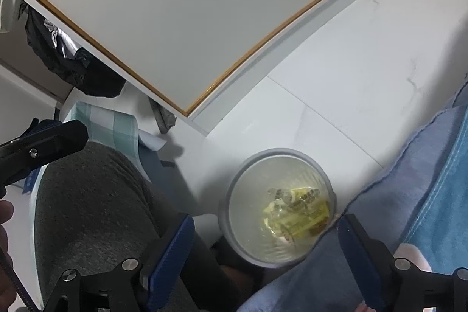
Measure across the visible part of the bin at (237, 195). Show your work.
Actual span ≈ 21.1 cm
Edge pixels: (238, 255), (313, 160)
Span in pixels = √((313 − 238)² + (255 − 160)²) = 121 px
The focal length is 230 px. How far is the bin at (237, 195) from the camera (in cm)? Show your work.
Distance = focal length × actual span / span in pixels = 230 × 21.1 / 121 = 40.1 cm
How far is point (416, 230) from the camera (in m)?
0.13
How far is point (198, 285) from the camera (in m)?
0.35
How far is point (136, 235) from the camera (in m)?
0.18
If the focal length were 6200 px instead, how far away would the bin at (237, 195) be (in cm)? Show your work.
Distance = focal length × actual span / span in pixels = 6200 × 21.1 / 121 = 1081.2 cm
